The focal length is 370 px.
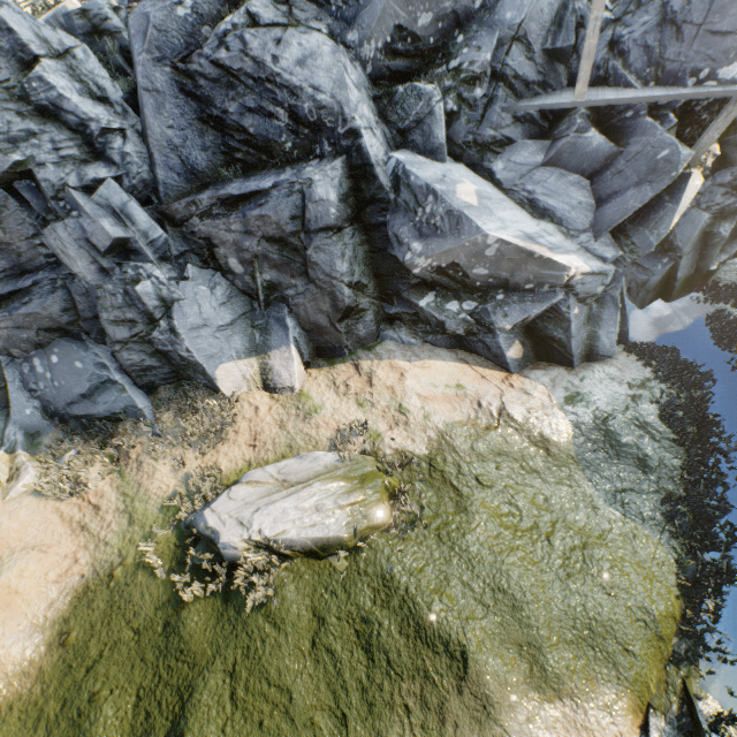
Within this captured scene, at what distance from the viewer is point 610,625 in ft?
20.2

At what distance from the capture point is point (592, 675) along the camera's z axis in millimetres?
5844

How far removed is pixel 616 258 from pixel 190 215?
11.1 m

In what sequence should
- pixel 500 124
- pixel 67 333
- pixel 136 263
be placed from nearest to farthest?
pixel 136 263 → pixel 67 333 → pixel 500 124

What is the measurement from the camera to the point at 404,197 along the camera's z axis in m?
8.87

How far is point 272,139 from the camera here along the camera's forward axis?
855cm

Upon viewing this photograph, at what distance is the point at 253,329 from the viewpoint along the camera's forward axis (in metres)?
9.68

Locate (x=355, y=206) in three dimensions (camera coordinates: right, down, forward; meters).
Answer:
(-0.32, -3.95, 9.01)

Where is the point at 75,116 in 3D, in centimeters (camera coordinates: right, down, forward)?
(-615, -528, 773)

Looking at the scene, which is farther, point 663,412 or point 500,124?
point 500,124

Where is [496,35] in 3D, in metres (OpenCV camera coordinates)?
(3.12, -8.09, 8.95)

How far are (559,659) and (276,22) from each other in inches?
522

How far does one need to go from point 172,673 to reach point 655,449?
1099 centimetres

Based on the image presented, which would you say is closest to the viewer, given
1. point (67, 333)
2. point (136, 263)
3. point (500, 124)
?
point (136, 263)

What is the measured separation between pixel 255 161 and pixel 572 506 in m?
10.6

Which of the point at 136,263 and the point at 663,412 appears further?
the point at 663,412

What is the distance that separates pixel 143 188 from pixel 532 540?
37.4 feet

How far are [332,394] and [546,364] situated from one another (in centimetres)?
656

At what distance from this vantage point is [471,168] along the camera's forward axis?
10.5m

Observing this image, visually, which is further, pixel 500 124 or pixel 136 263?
pixel 500 124

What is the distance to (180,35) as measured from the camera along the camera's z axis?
314 inches

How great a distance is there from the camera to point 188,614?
6.53m

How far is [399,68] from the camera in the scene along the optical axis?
9133 mm
